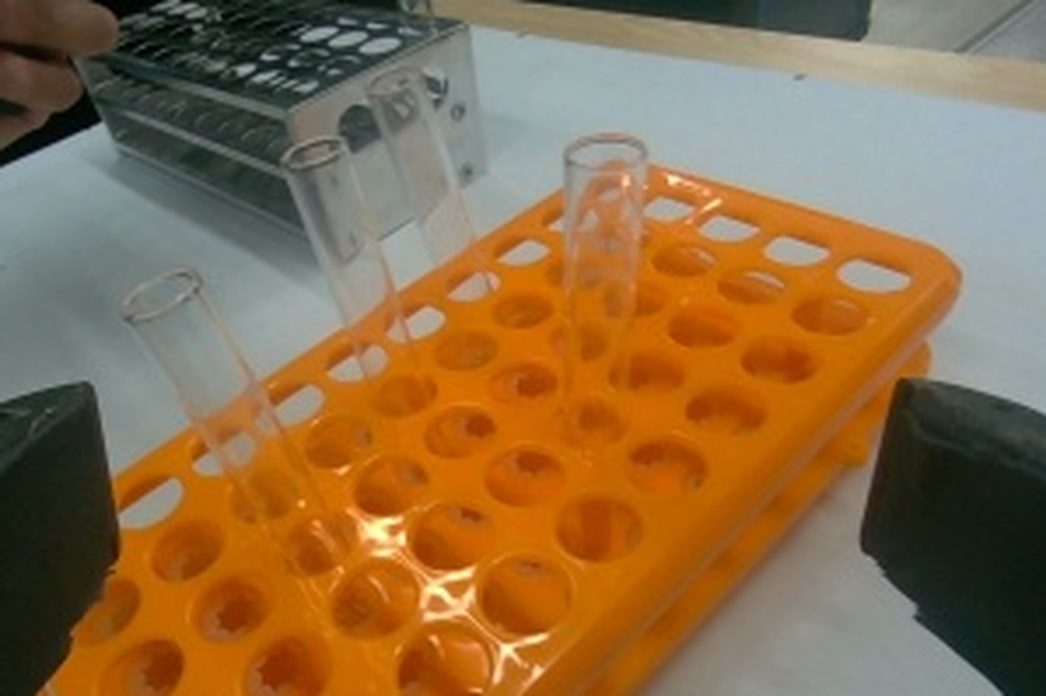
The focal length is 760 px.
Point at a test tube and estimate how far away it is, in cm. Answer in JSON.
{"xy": [316, 159], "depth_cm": 15.9}
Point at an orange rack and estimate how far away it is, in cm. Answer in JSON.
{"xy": [369, 694], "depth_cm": 14.5}
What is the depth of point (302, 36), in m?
0.365
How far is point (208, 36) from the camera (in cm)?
39.6
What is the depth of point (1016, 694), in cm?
7.1
